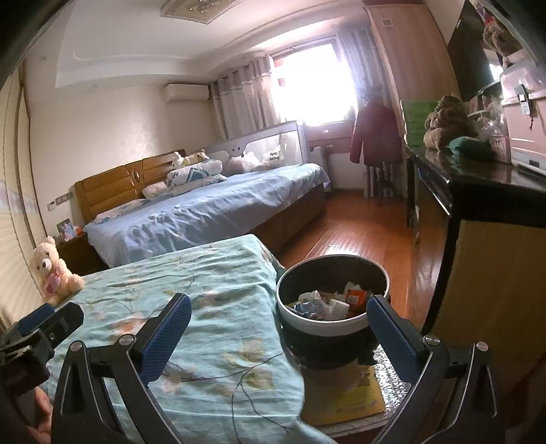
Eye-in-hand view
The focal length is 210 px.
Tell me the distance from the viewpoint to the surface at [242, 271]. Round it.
0.4 m
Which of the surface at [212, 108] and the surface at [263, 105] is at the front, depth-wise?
The surface at [263, 105]
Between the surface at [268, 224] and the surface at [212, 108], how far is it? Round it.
3.2 m
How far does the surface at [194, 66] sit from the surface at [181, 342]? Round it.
3.7 m
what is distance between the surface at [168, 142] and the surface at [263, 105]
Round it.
1.5 m
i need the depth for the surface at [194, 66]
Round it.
2.4 m
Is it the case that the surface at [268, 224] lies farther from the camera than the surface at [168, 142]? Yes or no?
No
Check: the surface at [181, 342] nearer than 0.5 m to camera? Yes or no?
Yes
